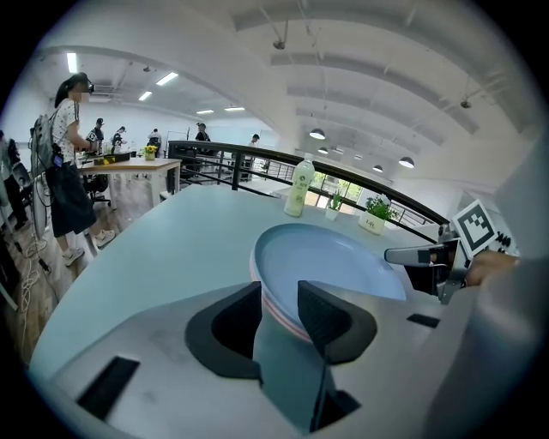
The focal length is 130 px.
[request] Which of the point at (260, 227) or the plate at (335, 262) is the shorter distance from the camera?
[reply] The plate at (335, 262)
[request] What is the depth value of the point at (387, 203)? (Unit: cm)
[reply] 46.4 cm
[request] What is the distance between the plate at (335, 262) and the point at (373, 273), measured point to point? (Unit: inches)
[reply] 2.5 in
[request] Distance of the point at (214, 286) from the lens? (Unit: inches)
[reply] 6.1 in
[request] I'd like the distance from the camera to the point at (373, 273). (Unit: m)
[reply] 0.165 m
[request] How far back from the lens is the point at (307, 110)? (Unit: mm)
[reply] 4151 mm
